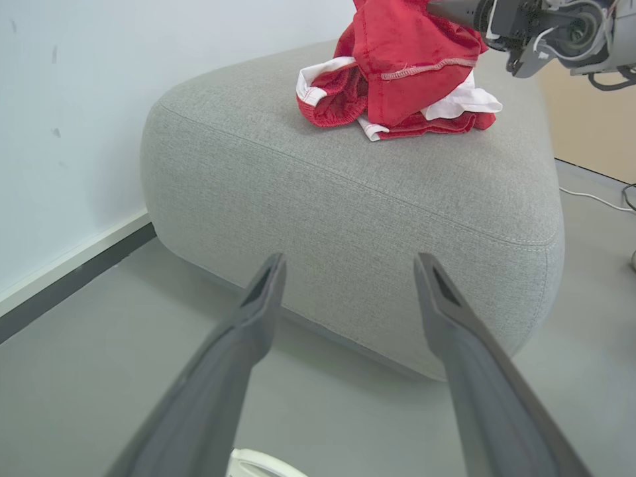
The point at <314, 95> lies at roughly 34.7 centimeters from the camera.
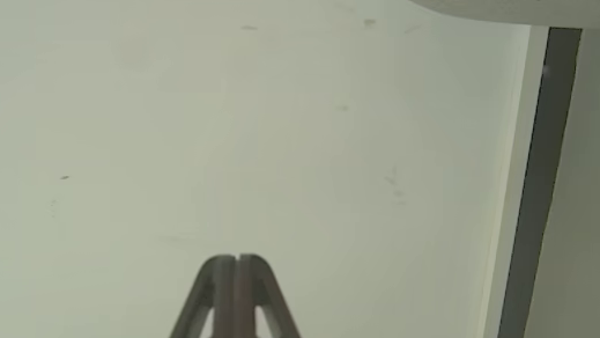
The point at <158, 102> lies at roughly 61.4 centimeters from the camera.
